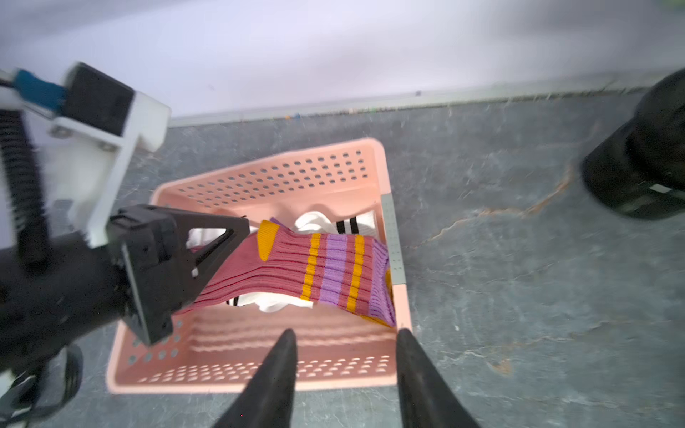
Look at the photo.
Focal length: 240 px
1. Give me the fingertip distance to the pink basket seen at (259, 173). No need to be exact.
0.25 m.
2. Give me the side offset to the maroon socks seen at (282, 259), measured from the fingertips. No need to be exact.
0.07 m left.
3. Determine if the end effector, advanced 0.34 m along its pointing direction, would still be short of the maroon socks seen at (282, 259).
No.
